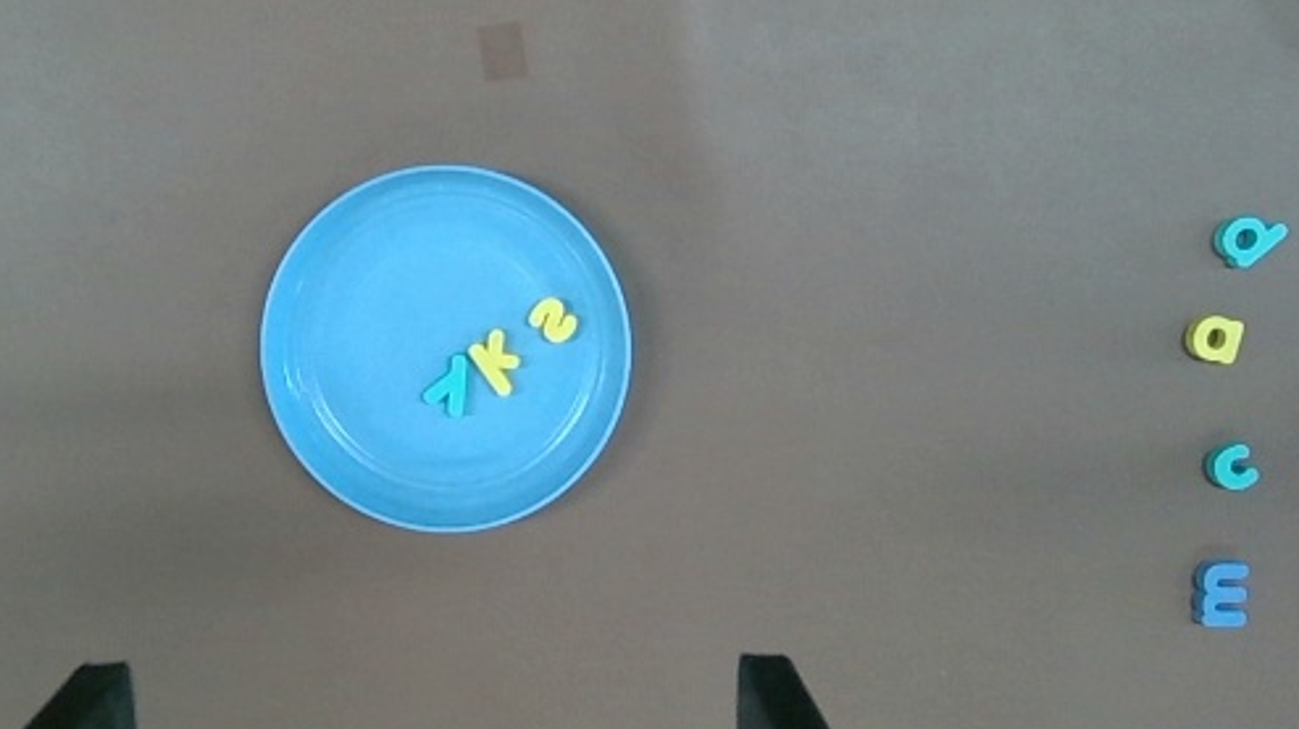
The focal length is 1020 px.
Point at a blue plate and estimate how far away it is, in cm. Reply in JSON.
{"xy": [395, 288], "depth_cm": 55.9}
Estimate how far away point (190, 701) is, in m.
0.588
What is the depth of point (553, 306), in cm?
55.6
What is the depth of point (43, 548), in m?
0.582
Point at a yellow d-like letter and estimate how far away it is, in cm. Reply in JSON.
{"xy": [1213, 335], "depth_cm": 55.1}
